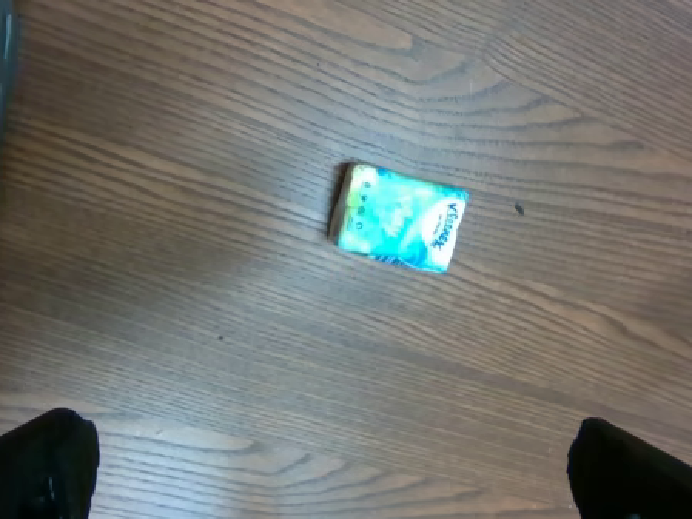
- pixel 461,464 camera distance: 37.8 centimeters
- pixel 648,387 ↔ pixel 62,476 distance: 43.5 centimeters
- pixel 481,287 minus pixel 62,476 depth: 26.8 centimeters
- pixel 145,197 distance from lens: 29.5 centimeters
- pixel 648,387 distance from viewpoint: 40.3 centimeters
